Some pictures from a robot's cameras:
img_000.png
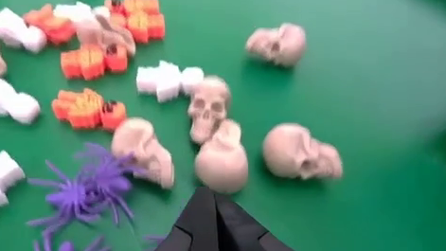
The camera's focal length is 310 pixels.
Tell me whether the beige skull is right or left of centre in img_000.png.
left
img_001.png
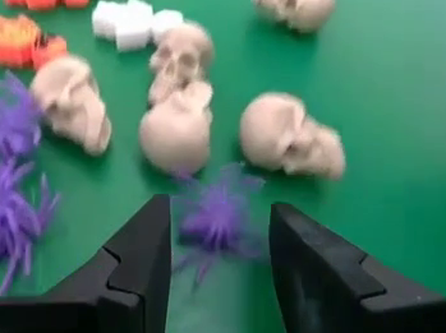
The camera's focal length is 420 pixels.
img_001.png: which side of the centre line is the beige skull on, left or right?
left
